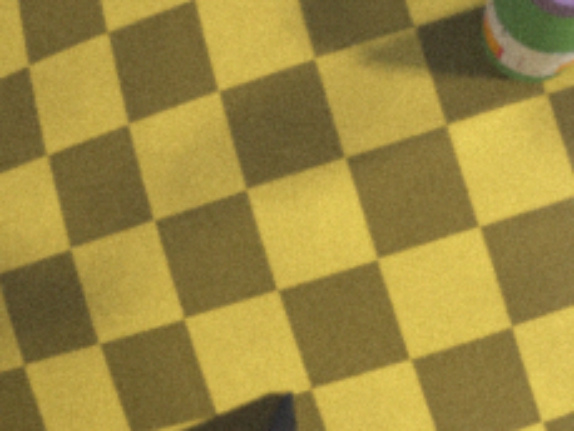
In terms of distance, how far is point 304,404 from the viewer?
1.009ft

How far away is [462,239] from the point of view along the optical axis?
0.964 feet

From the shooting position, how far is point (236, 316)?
1.027 feet

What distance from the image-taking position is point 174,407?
31.9cm

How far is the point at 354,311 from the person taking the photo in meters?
0.30

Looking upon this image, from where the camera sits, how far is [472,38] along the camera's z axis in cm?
29.2

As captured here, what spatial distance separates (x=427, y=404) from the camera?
297 millimetres

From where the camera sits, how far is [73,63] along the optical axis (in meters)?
0.33
